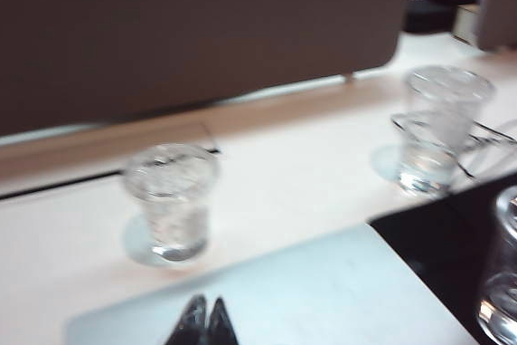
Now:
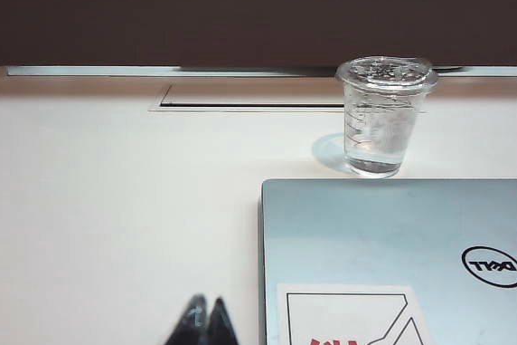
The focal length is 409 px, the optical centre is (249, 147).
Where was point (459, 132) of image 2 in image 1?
[259, 176]
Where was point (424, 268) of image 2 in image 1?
out of view
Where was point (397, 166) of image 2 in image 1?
[205, 243]
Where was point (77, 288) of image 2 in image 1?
out of view
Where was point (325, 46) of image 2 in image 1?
[124, 96]
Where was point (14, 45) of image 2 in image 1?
out of view
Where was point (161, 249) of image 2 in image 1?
out of view
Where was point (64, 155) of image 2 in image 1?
out of view
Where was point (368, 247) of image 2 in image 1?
out of view
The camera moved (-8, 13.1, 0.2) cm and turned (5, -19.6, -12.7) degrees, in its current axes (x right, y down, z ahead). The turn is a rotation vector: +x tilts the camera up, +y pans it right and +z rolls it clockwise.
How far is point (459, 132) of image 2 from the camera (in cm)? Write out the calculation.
Match in image 1: (259, 176)
Lens distortion: small
Corrected for the turn = (259, 176) rotated by (-5, 19.6, 12.7) degrees = (394, 233)
Parallax in y = 233 − 132 = 101 px
Pixels from centre = 233 − 147 = 86 px
Depth = (focal length × move down − pixels from centre × move ahead) / parallax = (409 × 13.1 − 86 × 0.2) / 101 = (5357.9 − 17.2) / 101 = 5340.7 / 101 = 52.9 cm
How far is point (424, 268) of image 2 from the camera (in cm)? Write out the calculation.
Match in image 1: out of view, so can't triangulate
Depth ≈ 29.5 cm
